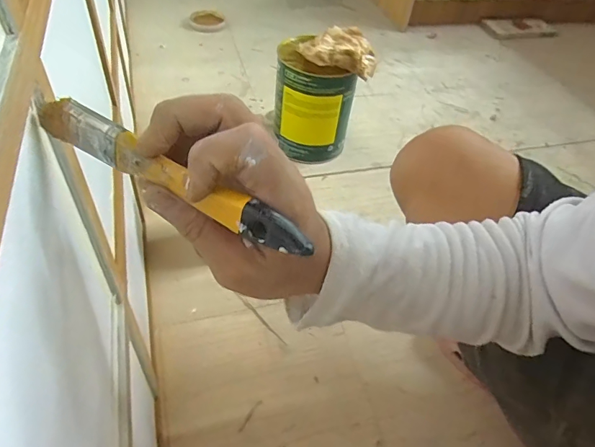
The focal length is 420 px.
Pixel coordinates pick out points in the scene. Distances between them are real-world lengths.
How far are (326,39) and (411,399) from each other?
0.66 m

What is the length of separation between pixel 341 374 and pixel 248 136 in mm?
502

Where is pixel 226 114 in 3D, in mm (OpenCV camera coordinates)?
(-34, -51, 199)

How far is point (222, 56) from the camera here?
47.38 inches

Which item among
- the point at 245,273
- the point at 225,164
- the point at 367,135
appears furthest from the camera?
the point at 367,135

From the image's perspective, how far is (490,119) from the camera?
3.709 ft

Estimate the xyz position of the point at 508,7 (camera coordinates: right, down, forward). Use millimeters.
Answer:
(709, -726, 1415)

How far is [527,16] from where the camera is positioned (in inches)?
56.09

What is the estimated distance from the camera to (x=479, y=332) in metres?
0.31

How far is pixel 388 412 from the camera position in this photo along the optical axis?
1.887 ft

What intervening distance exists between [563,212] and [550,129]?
0.93m

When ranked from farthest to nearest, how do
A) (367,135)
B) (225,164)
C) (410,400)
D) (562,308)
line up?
1. (367,135)
2. (410,400)
3. (562,308)
4. (225,164)

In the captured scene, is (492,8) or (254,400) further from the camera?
(492,8)

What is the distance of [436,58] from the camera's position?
4.220ft

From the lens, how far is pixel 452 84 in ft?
3.96

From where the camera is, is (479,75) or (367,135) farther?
(479,75)

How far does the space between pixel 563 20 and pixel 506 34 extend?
0.24 meters

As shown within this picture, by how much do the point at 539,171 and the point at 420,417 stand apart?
357 mm

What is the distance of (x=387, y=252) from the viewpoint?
274mm

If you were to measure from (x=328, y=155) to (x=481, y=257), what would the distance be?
65.0 cm

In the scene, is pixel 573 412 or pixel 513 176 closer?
pixel 573 412

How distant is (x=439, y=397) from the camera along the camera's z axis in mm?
595

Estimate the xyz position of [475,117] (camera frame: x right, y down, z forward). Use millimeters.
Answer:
(477, -286, 1130)
